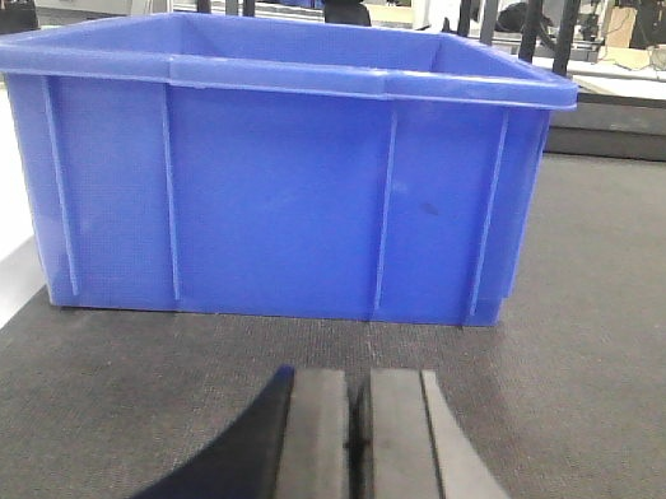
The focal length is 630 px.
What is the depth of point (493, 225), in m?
0.410
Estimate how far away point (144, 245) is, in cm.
40.8
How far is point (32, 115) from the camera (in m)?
0.367
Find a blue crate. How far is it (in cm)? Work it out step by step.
Position in the image: (280, 177)
Edge pixels: (21, 154), (535, 179)
Span in the image = √((535 - 21)² + (179 - 154)²) = 515 px
Actual span ≈ 31.4 cm
Distance = focal length × actual span / span in the image = 630 × 31.4 / 515 = 38.4 cm
